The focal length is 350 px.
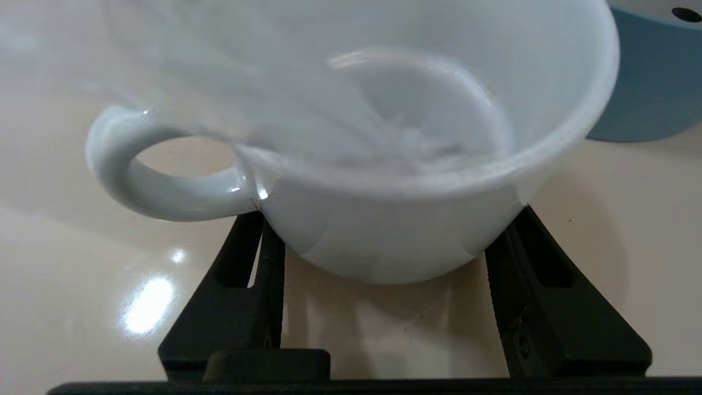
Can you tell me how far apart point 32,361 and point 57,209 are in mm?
54

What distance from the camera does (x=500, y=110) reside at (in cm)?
13.0

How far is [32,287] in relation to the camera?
0.120m

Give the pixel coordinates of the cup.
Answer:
[395, 164]

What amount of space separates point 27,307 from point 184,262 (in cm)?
5.1

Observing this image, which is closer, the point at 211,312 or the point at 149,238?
the point at 211,312

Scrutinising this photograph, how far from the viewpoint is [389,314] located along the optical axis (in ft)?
0.370

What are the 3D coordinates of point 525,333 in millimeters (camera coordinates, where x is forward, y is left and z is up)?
(84, -41, -32)

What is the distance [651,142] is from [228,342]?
0.554 feet

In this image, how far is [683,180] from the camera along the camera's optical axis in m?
0.133

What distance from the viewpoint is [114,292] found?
4.66 inches

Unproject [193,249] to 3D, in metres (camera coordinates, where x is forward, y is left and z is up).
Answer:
(0.125, 0.055, -0.018)

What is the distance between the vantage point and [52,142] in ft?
0.492

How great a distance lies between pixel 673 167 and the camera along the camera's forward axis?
13.6 centimetres

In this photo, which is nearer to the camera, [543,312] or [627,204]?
[543,312]

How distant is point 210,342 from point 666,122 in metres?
0.174

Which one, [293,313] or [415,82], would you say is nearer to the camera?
[293,313]

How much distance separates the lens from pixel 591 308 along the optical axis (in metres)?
0.077
